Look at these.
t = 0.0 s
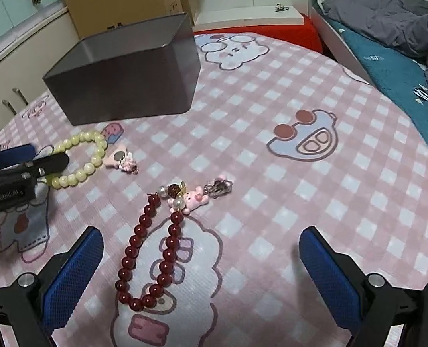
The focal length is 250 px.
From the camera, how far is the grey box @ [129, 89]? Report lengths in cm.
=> 19.9cm
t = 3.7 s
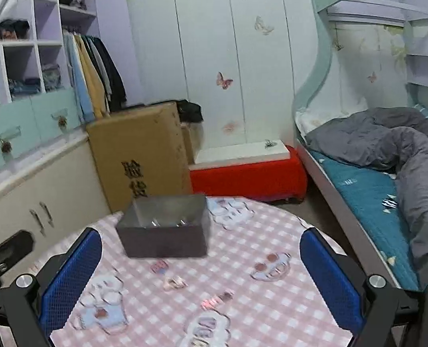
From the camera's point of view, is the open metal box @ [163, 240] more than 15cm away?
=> yes
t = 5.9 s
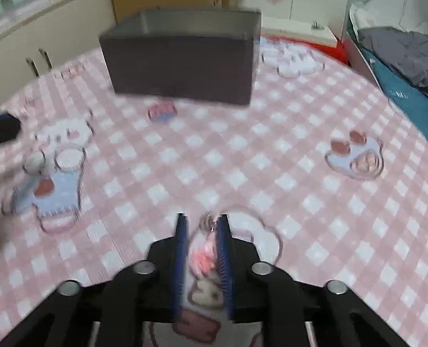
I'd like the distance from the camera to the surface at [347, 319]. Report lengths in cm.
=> 4.9cm
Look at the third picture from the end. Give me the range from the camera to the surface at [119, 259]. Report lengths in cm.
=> 14.2cm
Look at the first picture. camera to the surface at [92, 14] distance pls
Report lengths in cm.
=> 80.8cm
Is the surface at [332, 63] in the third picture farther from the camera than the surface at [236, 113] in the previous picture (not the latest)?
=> no
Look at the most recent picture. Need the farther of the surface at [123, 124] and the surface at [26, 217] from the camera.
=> the surface at [123, 124]
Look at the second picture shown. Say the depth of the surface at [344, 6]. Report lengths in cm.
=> 134.0cm
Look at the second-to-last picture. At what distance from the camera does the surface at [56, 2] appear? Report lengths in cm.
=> 96.2cm
